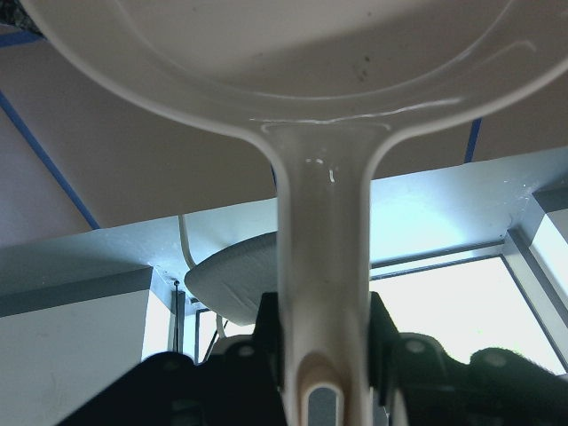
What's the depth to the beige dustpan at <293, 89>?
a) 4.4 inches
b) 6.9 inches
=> b
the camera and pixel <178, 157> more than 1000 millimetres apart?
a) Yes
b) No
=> b
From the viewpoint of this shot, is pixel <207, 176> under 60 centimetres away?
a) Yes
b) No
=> a
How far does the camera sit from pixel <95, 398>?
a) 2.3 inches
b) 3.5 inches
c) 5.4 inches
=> b
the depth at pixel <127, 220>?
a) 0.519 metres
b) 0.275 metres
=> a
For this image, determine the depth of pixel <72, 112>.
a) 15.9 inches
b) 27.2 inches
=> a
